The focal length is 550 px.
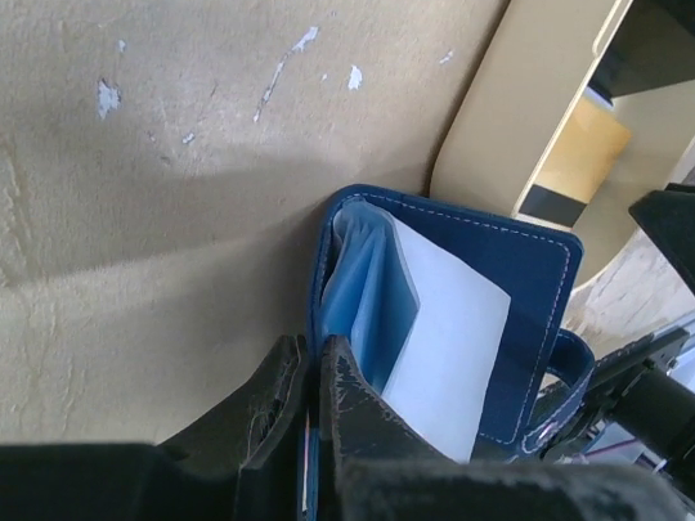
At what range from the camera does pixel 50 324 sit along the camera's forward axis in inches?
5.87

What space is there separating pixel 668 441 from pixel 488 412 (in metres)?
0.367

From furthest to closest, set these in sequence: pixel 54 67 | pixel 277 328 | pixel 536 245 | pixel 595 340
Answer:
pixel 595 340
pixel 277 328
pixel 536 245
pixel 54 67

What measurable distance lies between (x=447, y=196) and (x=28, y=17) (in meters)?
0.135

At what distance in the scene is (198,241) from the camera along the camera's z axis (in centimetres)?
16.3

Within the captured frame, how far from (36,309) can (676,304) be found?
1.748 ft

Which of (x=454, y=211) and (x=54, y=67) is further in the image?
(x=454, y=211)

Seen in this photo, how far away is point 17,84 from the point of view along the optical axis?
0.376 feet

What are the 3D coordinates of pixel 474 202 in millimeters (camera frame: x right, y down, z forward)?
(43, -20, 186)

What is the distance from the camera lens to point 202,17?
12.9 centimetres

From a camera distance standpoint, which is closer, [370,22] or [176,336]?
[370,22]

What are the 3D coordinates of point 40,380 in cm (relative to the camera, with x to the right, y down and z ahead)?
(-8.7, 3.4, 15.6)

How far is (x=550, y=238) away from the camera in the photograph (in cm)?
16.0

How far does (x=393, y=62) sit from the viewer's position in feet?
0.556

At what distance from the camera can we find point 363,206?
173 mm

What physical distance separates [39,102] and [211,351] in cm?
10.0

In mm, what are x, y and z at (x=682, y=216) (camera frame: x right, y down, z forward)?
(124, -16, 204)

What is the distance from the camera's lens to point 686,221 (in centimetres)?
20.3

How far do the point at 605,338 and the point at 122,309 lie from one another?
0.394m

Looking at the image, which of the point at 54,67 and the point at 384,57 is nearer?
the point at 54,67

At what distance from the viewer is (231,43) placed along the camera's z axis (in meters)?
0.137

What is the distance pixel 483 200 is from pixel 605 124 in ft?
0.277

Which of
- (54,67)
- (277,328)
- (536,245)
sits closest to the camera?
(54,67)
